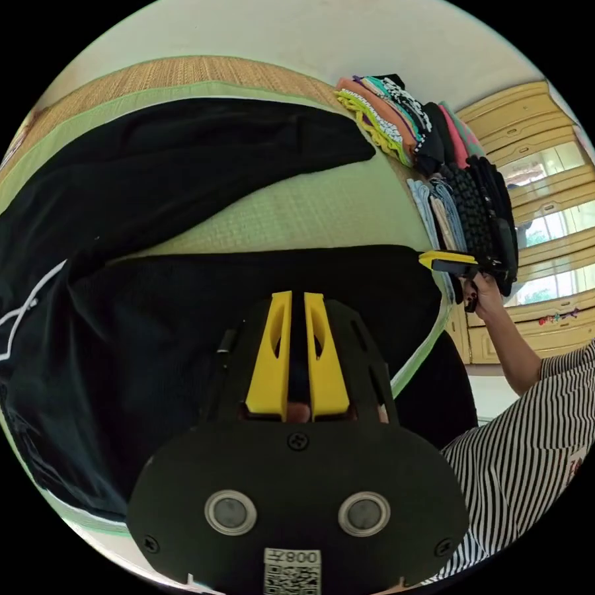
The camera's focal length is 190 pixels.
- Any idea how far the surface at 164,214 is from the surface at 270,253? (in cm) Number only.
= 14.3
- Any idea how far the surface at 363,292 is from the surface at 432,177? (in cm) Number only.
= 57.8
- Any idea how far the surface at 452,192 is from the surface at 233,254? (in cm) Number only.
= 69.1
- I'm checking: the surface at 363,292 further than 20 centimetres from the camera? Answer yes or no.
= Yes.
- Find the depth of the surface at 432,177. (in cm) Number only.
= 47.2
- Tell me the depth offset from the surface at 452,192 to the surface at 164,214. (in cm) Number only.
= -24.8
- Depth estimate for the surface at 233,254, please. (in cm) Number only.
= 21.4
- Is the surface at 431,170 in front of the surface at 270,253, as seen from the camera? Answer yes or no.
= No.
